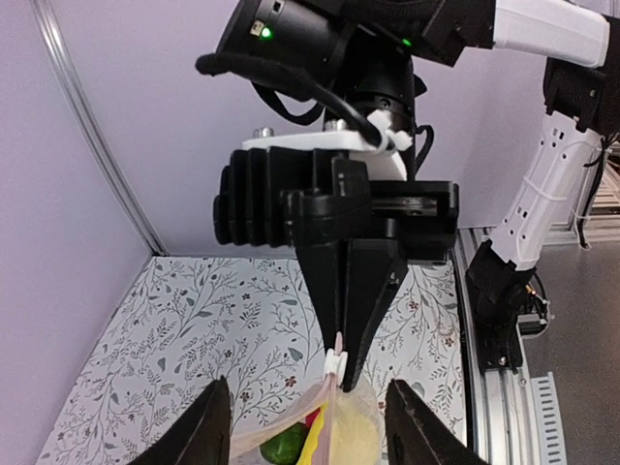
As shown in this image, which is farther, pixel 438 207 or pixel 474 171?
pixel 474 171

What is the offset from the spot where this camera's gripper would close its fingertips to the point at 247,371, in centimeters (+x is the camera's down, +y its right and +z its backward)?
(17.9, -9.6, -39.9)

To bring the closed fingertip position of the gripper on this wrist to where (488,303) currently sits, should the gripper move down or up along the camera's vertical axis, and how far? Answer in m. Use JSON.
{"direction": "down", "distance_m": 0.057}

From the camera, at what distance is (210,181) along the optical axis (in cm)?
66.4

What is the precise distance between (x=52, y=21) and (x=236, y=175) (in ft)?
2.529

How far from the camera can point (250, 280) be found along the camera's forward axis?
654mm

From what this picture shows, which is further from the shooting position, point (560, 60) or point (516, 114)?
point (516, 114)

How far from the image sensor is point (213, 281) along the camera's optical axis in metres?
0.671

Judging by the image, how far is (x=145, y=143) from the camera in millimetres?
632

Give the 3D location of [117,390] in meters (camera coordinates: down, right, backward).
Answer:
(0.301, -0.350, -0.491)

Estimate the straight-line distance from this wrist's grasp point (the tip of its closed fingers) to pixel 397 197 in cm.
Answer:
9.3

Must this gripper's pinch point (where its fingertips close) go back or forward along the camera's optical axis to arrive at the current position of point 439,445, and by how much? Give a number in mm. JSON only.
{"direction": "back", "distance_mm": 36}

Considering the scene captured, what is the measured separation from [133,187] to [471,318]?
76.3 centimetres

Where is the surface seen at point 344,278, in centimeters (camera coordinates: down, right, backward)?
(2.3, 1.7, -14.7)

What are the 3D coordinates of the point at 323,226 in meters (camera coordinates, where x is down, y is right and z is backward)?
(0.000, 0.004, -0.077)

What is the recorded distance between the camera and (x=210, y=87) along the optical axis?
534 millimetres

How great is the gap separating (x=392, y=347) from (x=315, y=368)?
0.406ft

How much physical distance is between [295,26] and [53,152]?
0.648 meters

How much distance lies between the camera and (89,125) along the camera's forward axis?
1.972 feet

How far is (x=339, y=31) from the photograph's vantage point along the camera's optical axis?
15.5 centimetres

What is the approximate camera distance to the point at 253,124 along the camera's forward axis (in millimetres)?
568

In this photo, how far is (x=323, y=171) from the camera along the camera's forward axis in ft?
0.274

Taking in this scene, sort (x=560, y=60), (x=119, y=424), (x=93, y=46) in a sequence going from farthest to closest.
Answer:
(x=93, y=46)
(x=119, y=424)
(x=560, y=60)

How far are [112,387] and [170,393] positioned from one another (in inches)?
5.40

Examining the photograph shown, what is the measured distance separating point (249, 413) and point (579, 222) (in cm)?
72.7

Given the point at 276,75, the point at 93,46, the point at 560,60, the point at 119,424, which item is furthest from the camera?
the point at 93,46

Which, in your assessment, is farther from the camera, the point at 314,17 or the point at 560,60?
the point at 560,60
